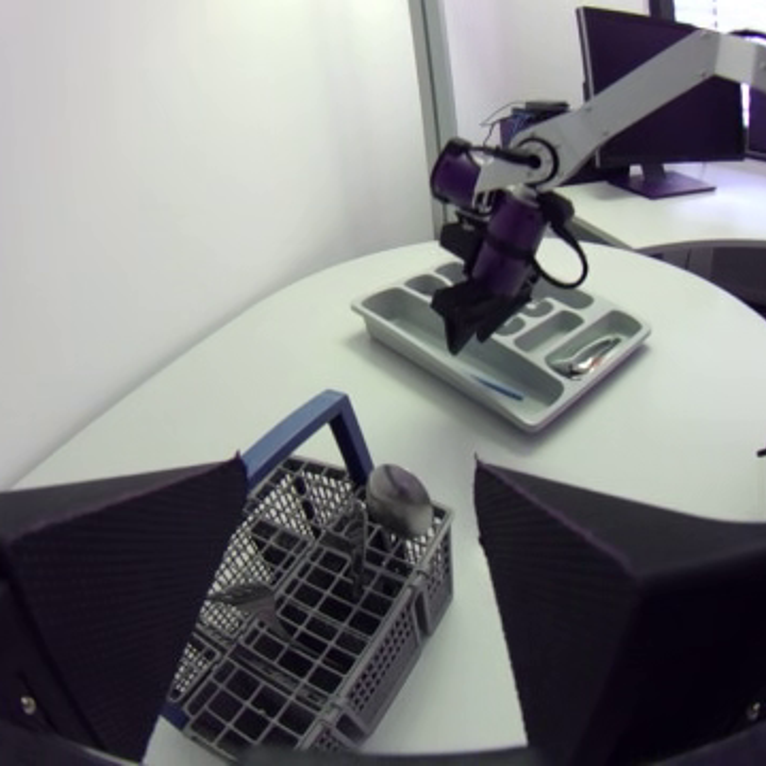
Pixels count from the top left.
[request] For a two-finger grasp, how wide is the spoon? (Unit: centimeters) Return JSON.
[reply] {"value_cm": 4.1}
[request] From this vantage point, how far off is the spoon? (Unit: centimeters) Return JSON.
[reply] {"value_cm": 24.4}
